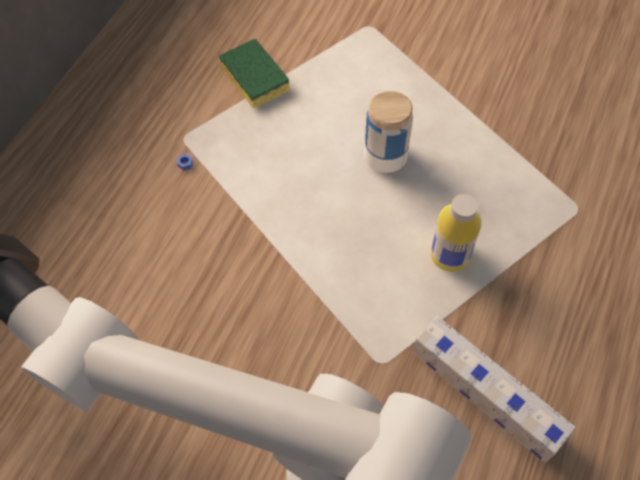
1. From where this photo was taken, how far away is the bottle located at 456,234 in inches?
About 34 inches.
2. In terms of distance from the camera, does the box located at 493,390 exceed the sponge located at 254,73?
No
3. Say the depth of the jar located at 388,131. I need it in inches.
Depth: 37 inches.
